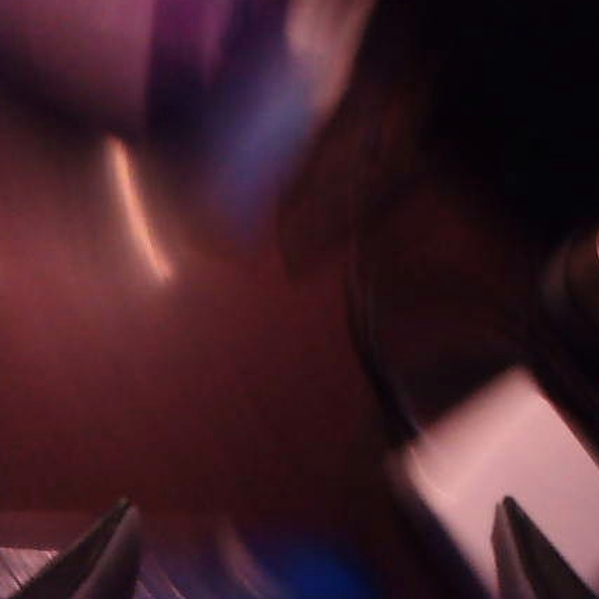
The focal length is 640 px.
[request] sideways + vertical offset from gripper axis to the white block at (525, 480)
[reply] 0.067 metres right / 0.132 metres down
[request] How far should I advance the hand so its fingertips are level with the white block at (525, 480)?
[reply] 0.115 metres
